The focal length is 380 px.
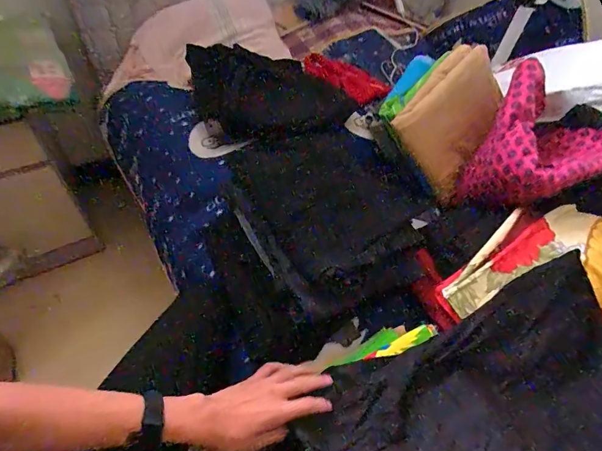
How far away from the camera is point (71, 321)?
23.35 inches

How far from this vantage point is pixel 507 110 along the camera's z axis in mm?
749

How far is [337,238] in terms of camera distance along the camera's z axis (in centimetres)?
79.3

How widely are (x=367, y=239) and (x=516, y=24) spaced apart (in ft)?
3.00

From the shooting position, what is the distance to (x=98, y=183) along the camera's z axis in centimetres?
53.1

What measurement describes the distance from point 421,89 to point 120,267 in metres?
0.69

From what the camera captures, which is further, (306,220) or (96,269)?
(306,220)

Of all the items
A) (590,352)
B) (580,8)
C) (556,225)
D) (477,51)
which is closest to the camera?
(590,352)

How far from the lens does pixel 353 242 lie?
2.648 feet

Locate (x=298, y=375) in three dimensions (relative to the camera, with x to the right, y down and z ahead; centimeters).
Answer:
(-0.3, 21.9, 55.2)

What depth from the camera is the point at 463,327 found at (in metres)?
0.61

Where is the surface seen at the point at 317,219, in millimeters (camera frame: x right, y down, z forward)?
(35, -12, 798)

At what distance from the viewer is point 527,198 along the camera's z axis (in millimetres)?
729

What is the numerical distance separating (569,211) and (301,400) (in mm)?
670

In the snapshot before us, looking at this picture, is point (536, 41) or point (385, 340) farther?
point (536, 41)

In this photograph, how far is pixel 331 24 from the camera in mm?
1456

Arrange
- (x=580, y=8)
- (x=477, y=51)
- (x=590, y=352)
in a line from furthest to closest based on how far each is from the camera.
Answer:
(x=580, y=8), (x=477, y=51), (x=590, y=352)

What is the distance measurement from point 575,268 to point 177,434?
2.379ft

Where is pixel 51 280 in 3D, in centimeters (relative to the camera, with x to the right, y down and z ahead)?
(-36.7, 8.2, 56.4)

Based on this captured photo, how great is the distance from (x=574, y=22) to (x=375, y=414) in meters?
1.45

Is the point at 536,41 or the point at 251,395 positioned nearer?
the point at 251,395

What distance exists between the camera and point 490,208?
772 mm

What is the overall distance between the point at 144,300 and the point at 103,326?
0.233 feet
